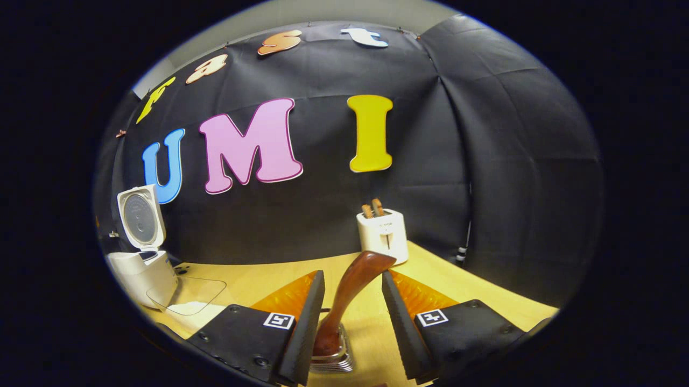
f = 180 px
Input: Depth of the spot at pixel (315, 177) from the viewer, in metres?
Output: 0.528 metres
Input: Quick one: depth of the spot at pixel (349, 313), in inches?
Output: 10.7 inches
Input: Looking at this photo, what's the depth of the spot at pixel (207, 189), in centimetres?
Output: 45.2 centimetres
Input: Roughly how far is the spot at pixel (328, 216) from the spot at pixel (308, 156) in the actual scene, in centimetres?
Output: 23.3 centimetres
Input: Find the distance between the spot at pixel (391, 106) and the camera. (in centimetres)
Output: 49.8 centimetres
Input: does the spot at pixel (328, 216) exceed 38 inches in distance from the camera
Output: Nope
